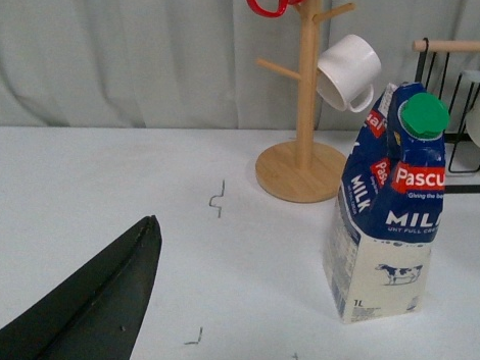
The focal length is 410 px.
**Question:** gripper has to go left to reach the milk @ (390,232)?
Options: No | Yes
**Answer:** No

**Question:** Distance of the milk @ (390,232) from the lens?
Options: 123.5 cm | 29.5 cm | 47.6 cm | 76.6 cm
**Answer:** 29.5 cm

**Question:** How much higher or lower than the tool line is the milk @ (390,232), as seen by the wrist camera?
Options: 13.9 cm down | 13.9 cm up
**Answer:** 13.9 cm down

